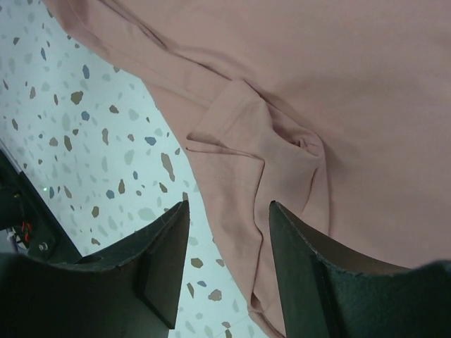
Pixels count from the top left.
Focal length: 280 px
[request] Looking at the image, how far left or right of the fingertips is the cloth at (273, 91)?
[reply] Right: 1.3 inches
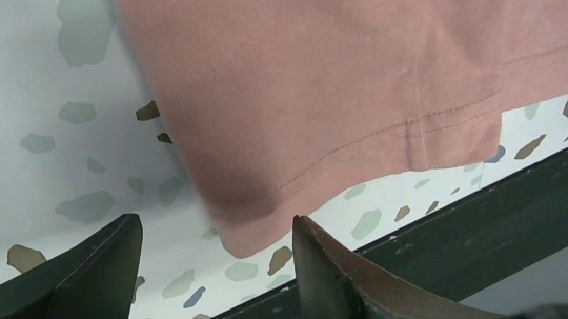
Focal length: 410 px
[request] Looking at the image, how far left or right of the fingertips is the pink cloth at (330, 43)?
[reply] Right: 1.6 inches
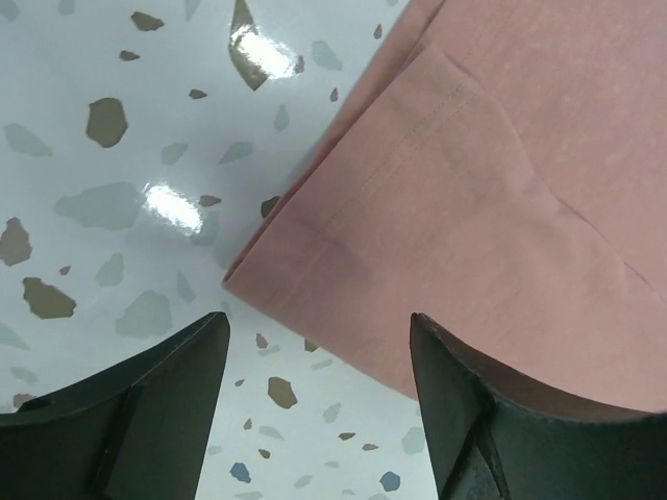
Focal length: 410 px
[request] Looking at the image, how far left or right of the fingertips is the pink cloth at (490, 200)?
[reply] Right: 3.1 inches
